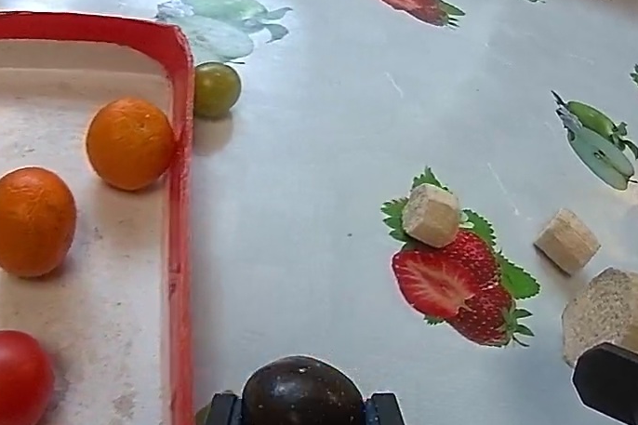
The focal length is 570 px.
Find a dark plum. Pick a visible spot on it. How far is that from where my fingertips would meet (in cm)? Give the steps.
Where the fingertips would meet: at (299, 412), depth ≈ 13.1 cm
Dark plum: at (303, 417), depth ≈ 11.1 cm
Ahead = object depth - fingertip depth = 11.1 - 13.1 = -2.0 cm
Right of the fingertips ≈ 0.1 cm
Down from the fingertips ≈ -0.4 cm
Straight-line distance = √(ahead² + right² + down²) = √((-2.0)² + 0.1² + (-0.4)²) = 2.0 cm
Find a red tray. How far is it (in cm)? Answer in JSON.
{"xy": [179, 172], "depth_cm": 20.4}
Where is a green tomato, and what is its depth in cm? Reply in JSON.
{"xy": [217, 89], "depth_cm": 25.1}
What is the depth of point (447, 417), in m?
0.20
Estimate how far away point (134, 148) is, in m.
0.20
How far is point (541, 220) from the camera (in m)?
0.28
